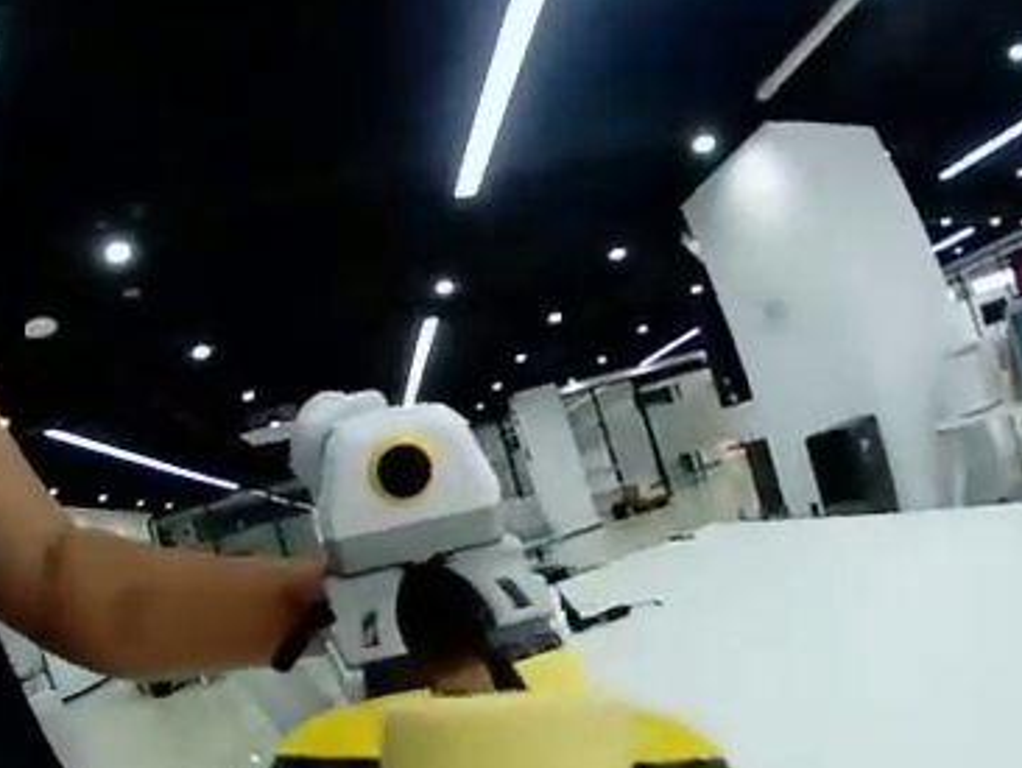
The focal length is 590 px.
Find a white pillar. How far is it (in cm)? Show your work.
Pixel: (557, 473)
Edges: (532, 388), (573, 528)
Span in pixels = √((573 − 532)² + (528 − 388)²) = 146 px
Physical span ≈ 140.1 cm
Depth = focal length × physical span / span in pixels = 590 × 140.1 / 146 = 566.2 cm
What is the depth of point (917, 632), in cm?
61.4
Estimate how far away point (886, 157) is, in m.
2.810
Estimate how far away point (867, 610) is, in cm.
76.5
